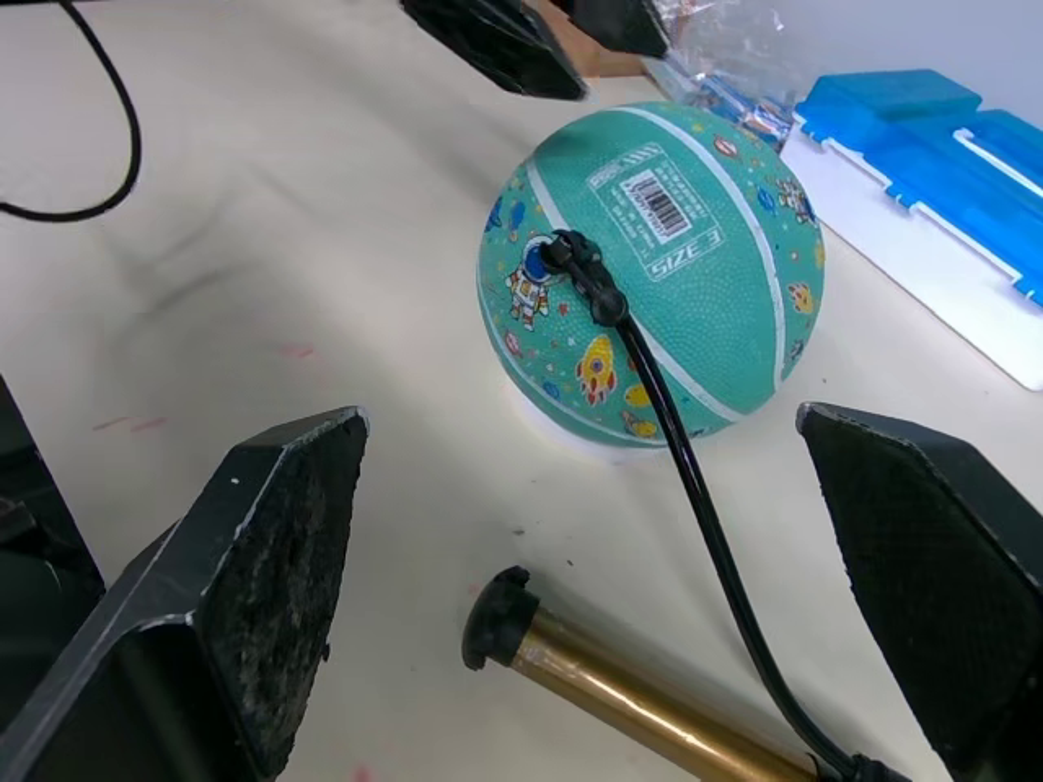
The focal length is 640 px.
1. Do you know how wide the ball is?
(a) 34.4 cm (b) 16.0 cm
b
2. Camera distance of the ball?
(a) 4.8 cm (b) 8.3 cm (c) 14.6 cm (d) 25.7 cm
d
